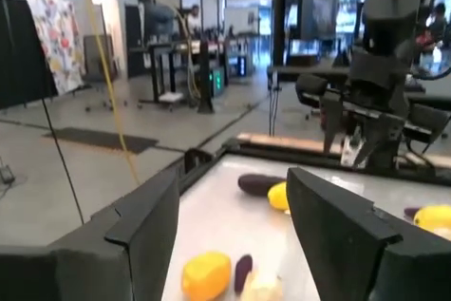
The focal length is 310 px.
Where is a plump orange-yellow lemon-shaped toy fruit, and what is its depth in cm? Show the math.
Pixel: (207, 269)
Endpoints: (182, 276), (230, 276)
Size in pixels = 230 - 182 = 48 px
Physical size ≈ 6.1 cm
Depth = focal length * physical size / size in pixels = 310 * 6.1 / 48 = 39.4 cm
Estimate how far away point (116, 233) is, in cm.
6.3
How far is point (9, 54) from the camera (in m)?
4.709
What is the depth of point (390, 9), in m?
0.355
